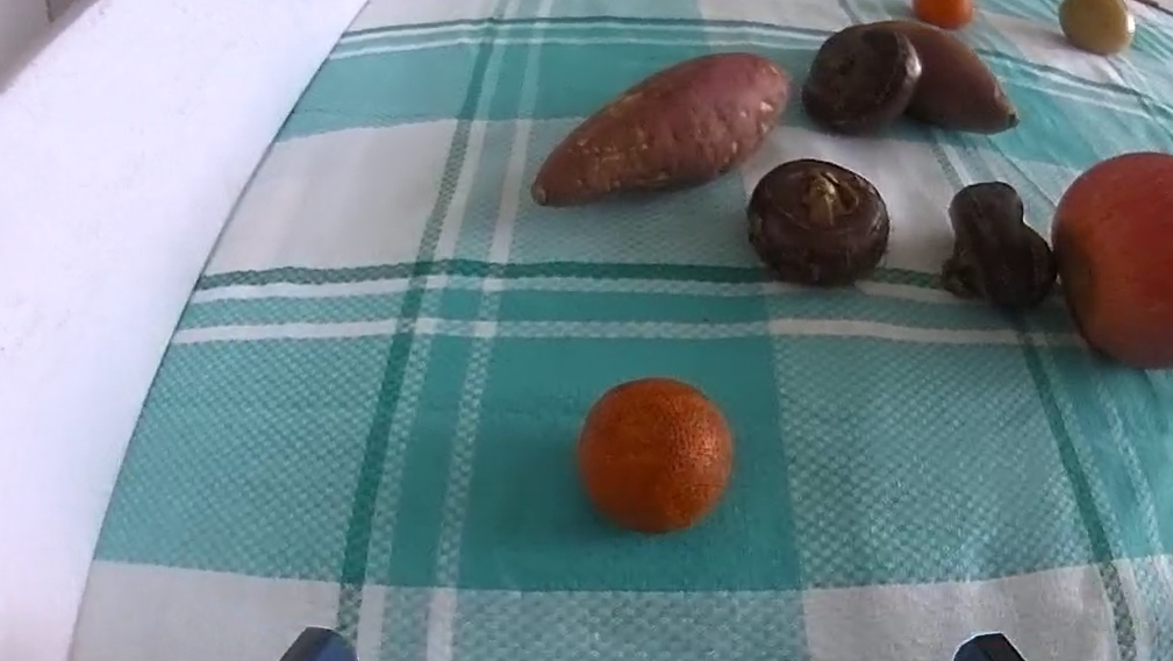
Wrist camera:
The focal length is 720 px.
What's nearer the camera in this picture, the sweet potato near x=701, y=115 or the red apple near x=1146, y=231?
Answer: the red apple
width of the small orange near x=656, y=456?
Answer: 32 mm
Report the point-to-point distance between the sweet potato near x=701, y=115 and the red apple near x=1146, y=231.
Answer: 134 mm
